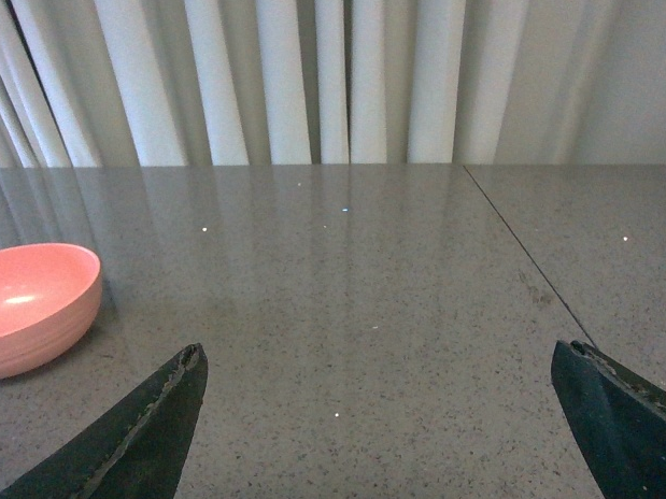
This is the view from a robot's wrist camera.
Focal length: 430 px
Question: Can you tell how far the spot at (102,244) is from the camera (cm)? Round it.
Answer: 50 cm.

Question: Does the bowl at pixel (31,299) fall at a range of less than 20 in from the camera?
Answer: Yes.

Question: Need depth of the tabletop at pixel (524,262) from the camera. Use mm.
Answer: 454 mm.

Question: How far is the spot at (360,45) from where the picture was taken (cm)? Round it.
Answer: 65 cm.

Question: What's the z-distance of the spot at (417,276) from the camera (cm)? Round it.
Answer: 43 cm.

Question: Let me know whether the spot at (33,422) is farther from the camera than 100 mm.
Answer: Yes.

